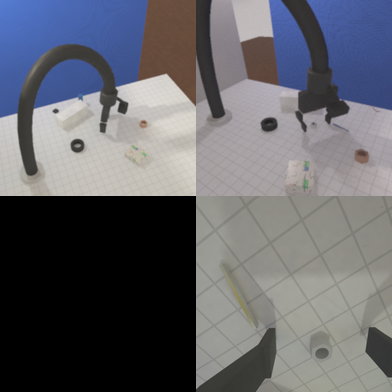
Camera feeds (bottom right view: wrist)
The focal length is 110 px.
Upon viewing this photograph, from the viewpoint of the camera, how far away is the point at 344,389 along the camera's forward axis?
133 mm

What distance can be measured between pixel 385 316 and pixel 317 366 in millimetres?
86

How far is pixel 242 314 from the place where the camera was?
0.10 metres

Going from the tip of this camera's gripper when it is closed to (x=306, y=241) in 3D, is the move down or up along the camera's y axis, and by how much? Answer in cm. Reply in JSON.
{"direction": "up", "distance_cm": 8.2}

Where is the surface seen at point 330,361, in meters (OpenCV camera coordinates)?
(0.039, 0.073, 0.119)

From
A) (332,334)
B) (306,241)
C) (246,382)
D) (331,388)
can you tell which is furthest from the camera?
(331,388)

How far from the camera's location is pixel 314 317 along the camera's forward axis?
0.10 m

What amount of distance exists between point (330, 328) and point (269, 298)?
6.6 centimetres

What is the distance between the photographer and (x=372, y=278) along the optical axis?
0.10m

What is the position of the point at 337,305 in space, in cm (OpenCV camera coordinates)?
(4.0, 1.0, 10.1)

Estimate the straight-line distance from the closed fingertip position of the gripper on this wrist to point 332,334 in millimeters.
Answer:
18

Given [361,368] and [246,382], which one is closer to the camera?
[246,382]

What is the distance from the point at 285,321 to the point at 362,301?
0.238 ft

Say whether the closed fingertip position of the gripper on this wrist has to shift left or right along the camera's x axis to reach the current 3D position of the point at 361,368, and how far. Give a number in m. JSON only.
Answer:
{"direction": "right", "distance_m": 0.051}

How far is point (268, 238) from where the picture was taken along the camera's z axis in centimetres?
8.3

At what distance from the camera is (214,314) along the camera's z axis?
98mm

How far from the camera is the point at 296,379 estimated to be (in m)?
0.12

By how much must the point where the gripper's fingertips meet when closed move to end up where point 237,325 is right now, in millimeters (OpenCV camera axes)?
(-77, -13, 3)

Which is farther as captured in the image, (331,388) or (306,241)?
(331,388)

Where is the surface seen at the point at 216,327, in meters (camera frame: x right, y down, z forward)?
(-0.072, 0.031, 0.102)

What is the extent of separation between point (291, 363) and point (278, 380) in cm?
2.8

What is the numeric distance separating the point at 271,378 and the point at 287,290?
4.09 inches

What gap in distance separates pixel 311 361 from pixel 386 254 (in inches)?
4.85

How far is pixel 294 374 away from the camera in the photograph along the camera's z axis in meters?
0.12

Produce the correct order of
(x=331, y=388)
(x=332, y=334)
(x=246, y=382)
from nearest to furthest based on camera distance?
(x=246, y=382) < (x=332, y=334) < (x=331, y=388)

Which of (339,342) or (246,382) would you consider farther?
(339,342)

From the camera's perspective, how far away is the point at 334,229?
8.3cm
